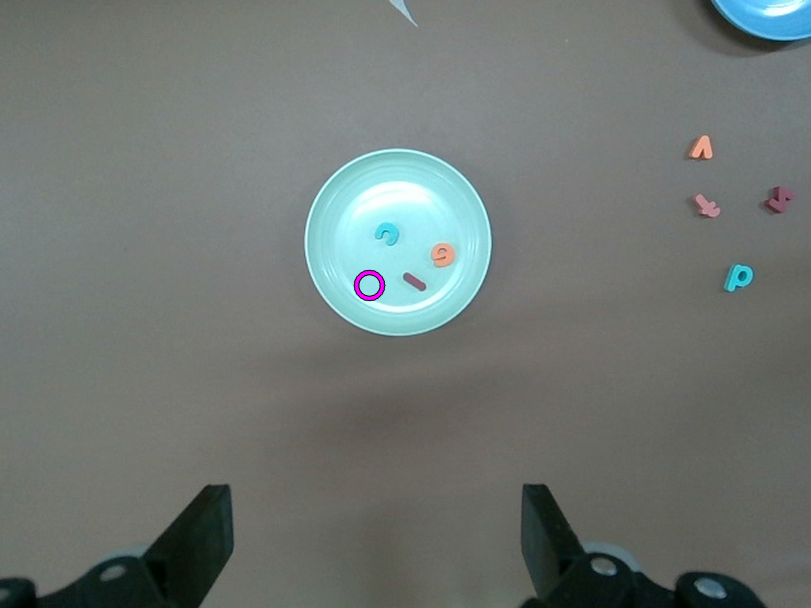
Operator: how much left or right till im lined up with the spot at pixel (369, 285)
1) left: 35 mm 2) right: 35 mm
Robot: 1)
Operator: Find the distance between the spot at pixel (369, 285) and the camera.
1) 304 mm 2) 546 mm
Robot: 2)
